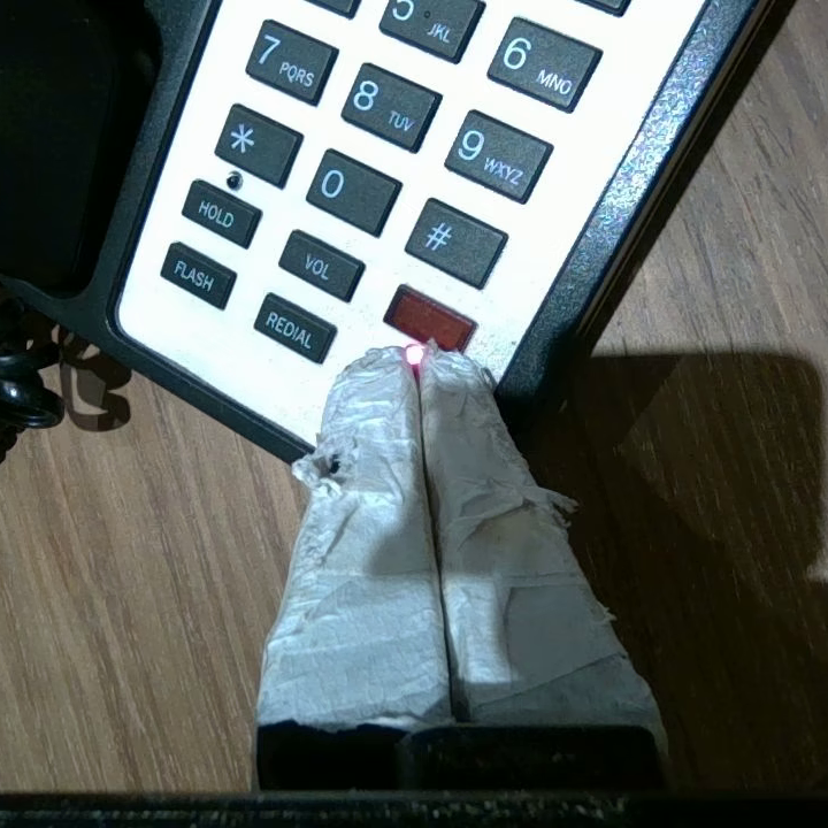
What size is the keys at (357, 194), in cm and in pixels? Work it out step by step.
Real span ≈ 1.5 cm
Endpoints: (316, 174), (389, 210)
Span in the image = √((389 - 316)² + (210 - 174)²) = 81 px
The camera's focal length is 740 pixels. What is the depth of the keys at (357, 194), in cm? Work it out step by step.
Distance = focal length × real span / span in the image = 740 × 1.5 / 81 = 13.7 cm
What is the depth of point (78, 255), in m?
0.147
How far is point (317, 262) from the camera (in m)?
0.132
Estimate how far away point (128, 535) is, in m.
0.190
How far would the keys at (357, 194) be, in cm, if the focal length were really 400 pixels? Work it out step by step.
Distance = focal length × real span / span in the image = 400 × 1.5 / 81 = 7.4 cm
